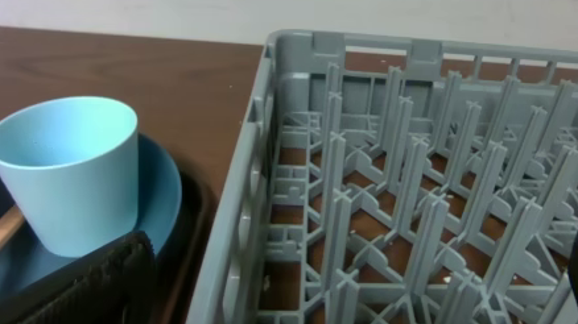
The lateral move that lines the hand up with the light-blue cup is 19.2 centimeters to the left.
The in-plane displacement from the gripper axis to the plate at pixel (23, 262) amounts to 20.6 centimeters to the left and 12.5 centimeters down.
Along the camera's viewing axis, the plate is 26.4 centimeters out.
